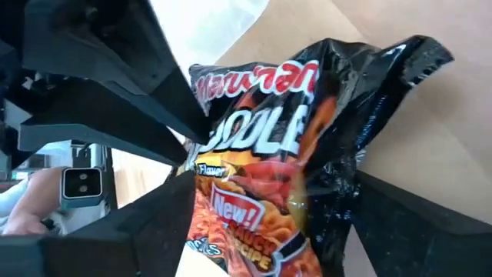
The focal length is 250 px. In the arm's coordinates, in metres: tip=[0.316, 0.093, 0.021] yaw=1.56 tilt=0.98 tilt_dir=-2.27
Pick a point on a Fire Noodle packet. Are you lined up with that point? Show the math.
Fire Noodle packet: pixel (300, 111)
Going straight down, the gripper lands at: (269, 179)
Offset right in the picture ≈ 0.025 m
Offset up in the picture ≈ 0.023 m
Picture right, in the arm's axes = (cos(yaw), sin(yaw)) = (cos(1.56), sin(1.56)) = (0.011, 1.000)
Picture up, in the arm's axes = (-sin(yaw), cos(yaw)) = (-1.000, 0.011)
Move = offset right × picture right + offset up × picture up = 0.025 × (0.011, 1.000) + 0.023 × (-1.000, 0.011) = (-0.023, 0.025) m
New position = tip + move = (0.316, 0.093) + (-0.023, 0.025) = (0.293, 0.118) m
Length of the move = √((-0.023)² + 0.025²) = 0.034 m
Lined up (within 0.02 m)? 0.034 ≥ 0.02, so no
